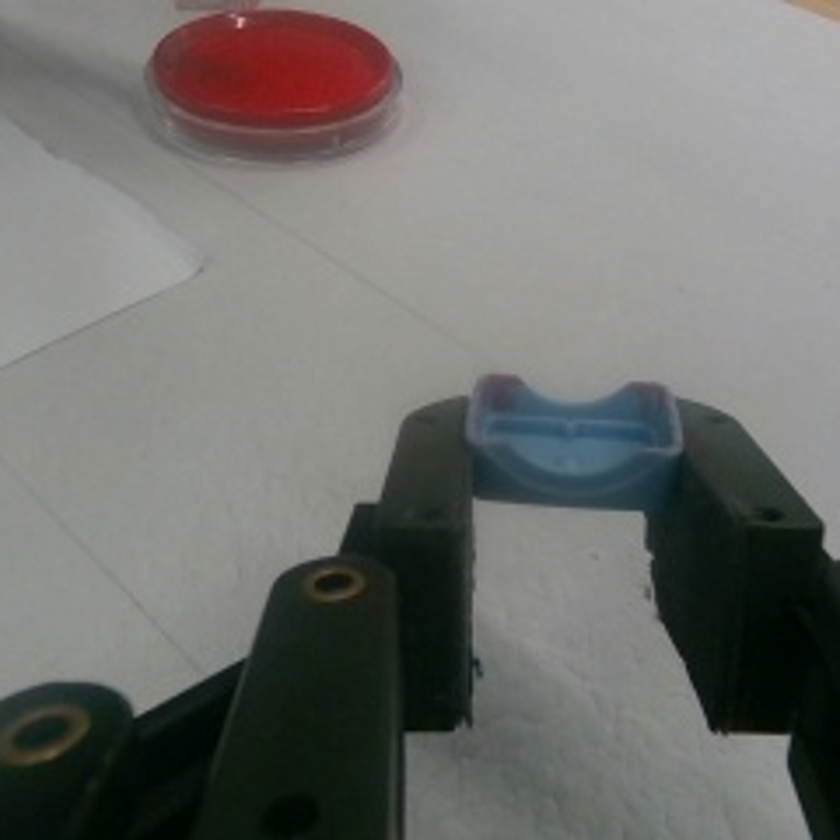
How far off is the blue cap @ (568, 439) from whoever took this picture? approximately 8 centimetres
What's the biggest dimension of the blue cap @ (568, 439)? approximately 2 centimetres
